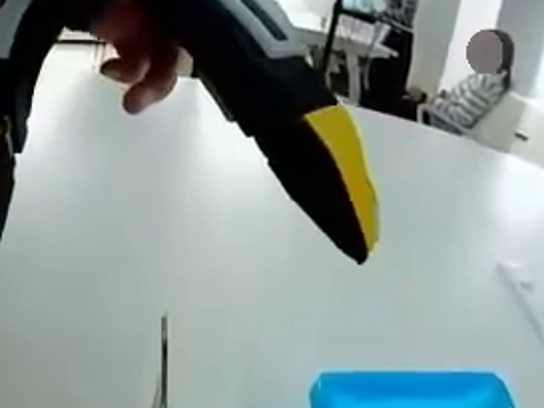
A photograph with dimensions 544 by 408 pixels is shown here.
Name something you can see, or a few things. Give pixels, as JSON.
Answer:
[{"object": "tweezers", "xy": [162, 387]}]

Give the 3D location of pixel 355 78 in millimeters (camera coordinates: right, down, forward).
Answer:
(492, -704, 2276)

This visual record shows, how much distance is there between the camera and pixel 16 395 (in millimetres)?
168

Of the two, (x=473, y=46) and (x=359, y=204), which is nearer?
(x=359, y=204)

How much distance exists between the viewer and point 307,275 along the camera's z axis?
315mm

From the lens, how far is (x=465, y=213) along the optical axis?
501 mm

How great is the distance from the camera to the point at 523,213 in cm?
58.2

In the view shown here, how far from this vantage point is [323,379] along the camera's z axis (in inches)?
6.72

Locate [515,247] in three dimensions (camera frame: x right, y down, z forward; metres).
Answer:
(0.314, 0.040, 0.471)

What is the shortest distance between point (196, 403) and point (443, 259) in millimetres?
288

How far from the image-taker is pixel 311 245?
0.352 metres

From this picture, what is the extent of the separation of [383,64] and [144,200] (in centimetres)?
225.8

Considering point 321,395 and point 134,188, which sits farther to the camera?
point 134,188

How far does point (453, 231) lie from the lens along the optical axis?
17.64 inches

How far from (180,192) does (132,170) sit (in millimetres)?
58

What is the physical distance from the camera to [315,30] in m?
2.060

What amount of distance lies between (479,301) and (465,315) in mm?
37

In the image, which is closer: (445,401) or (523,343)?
(445,401)
